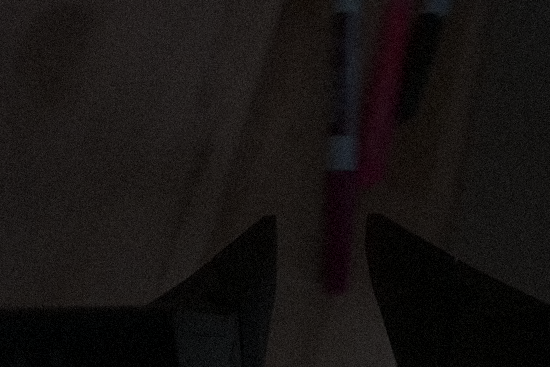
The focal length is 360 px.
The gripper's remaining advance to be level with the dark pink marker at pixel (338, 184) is 0.03 m.
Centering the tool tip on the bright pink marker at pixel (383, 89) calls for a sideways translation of 0.03 m right.
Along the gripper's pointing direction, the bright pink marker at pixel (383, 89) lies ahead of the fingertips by 0.05 m.
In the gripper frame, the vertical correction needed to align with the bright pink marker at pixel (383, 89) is 0.03 m up.
